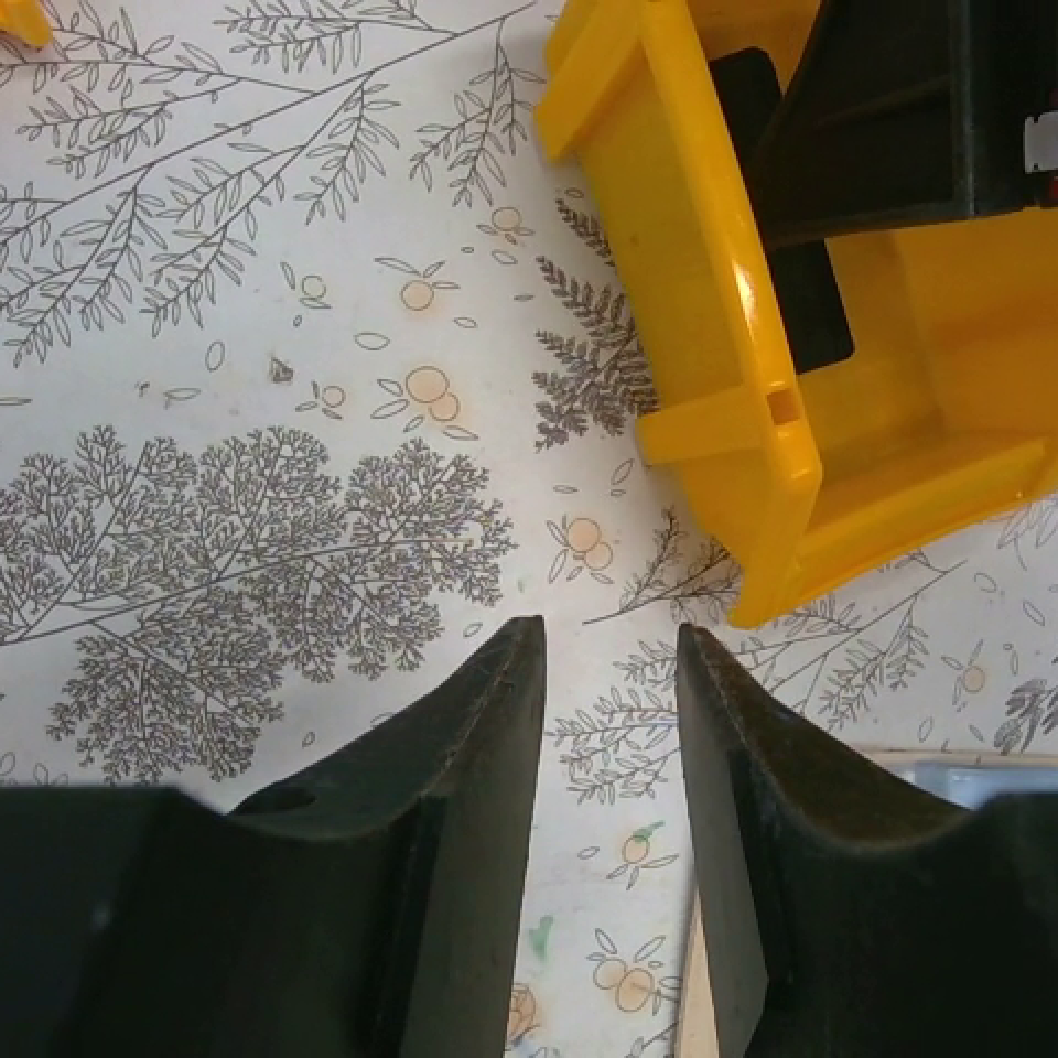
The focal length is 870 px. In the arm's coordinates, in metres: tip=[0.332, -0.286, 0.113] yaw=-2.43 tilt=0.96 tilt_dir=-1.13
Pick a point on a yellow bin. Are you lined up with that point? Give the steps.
Yellow bin: at (1003, 331)
Spot straight below the gripper: (485, 613)
Gap right in the image ≈ 0.145 m
Gap up in the image ≈ 0.085 m
Image right, in the arm's axes = (cos(yaw), sin(yaw)) = (cos(-2.43), sin(-2.43)) = (-0.757, -0.653)
Image up, in the arm's axes = (-sin(yaw), cos(yaw)) = (0.653, -0.757)
Move = gap right × image right + gap up × image up = 0.145 × (-0.757, -0.653) + 0.085 × (0.653, -0.757) = (-0.054, -0.159) m
New position = tip + move = (0.332, -0.286) + (-0.054, -0.159) = (0.278, -0.445) m
Length of the move = √((-0.054)² + (-0.159)²) = 0.168 m
Lined up (within 0.02 m)? 0.168 ≥ 0.02, so no
